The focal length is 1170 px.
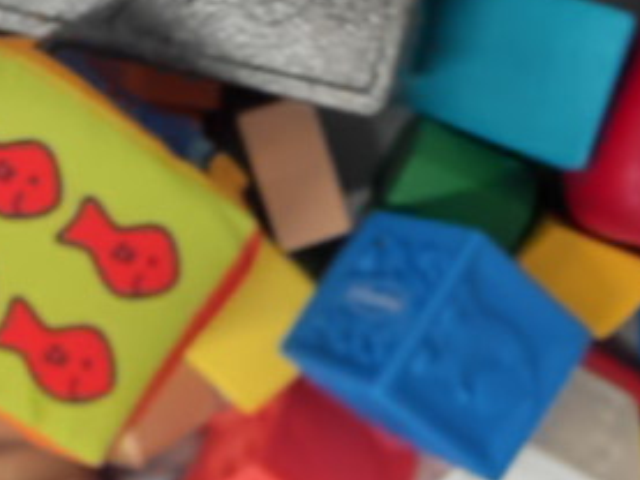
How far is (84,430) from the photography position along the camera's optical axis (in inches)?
11.06

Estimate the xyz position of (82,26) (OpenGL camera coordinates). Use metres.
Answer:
(-0.065, 0.058, -0.321)

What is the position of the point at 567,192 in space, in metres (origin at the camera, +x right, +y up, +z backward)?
(0.074, 0.014, -0.359)

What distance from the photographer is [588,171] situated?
1.132ft

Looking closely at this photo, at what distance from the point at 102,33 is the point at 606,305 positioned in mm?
173

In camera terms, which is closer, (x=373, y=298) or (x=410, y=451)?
(x=373, y=298)

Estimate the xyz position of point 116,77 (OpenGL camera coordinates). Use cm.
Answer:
(-6.2, 4.9, -35.5)

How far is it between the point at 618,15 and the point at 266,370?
5.72 inches

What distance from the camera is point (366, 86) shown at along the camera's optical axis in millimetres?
316

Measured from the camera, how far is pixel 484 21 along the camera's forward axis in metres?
0.349

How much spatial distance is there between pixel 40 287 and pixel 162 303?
2.9 cm

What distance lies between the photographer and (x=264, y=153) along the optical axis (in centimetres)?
34.5

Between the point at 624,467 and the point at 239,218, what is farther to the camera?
the point at 624,467

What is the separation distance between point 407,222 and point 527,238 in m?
0.049

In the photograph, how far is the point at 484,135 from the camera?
1.151ft

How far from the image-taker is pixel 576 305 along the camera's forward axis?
36.8 centimetres

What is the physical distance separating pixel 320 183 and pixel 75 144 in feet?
0.317

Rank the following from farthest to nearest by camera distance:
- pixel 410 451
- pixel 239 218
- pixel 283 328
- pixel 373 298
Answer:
1. pixel 410 451
2. pixel 283 328
3. pixel 373 298
4. pixel 239 218

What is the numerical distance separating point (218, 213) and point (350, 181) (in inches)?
4.60

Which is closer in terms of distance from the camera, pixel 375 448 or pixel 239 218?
pixel 239 218

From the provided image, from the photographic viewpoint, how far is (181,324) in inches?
11.12

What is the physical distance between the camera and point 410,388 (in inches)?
12.42

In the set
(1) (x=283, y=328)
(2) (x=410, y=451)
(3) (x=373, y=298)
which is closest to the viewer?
(3) (x=373, y=298)
